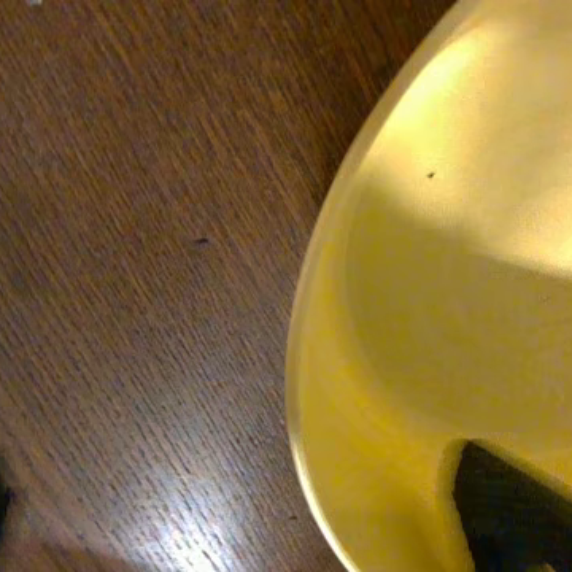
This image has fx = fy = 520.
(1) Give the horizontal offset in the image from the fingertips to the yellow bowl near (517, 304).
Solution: 59 mm right
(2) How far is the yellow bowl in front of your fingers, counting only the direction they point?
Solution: 23 mm
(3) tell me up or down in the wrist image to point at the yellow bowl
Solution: up
